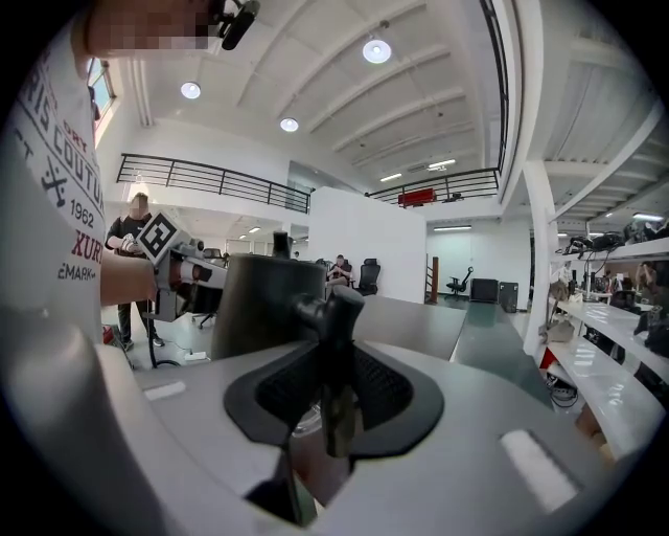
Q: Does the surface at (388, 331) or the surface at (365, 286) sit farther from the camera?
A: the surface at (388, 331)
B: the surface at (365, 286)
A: B
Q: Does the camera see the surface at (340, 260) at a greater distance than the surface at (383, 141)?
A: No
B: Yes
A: A
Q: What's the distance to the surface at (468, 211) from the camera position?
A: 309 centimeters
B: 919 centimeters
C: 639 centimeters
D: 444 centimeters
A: A
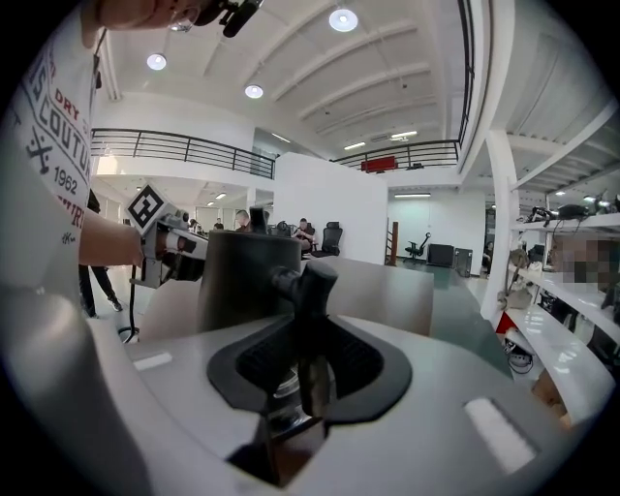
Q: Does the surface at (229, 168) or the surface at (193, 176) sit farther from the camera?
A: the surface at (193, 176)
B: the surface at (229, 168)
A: B
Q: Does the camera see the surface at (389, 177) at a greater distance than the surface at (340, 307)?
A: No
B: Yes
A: B
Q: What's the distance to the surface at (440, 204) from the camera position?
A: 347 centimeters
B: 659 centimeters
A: A
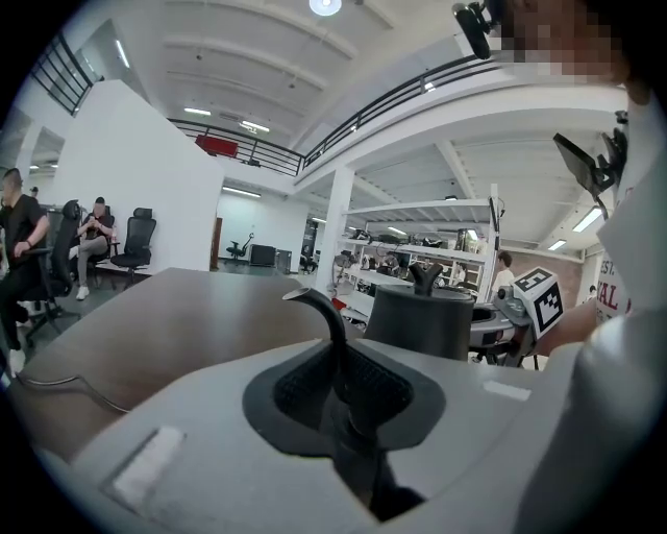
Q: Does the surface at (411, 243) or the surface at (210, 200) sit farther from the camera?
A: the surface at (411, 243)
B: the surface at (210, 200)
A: B
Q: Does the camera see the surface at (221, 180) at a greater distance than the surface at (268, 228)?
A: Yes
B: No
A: B
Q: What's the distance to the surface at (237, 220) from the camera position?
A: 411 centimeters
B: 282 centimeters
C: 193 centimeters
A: A
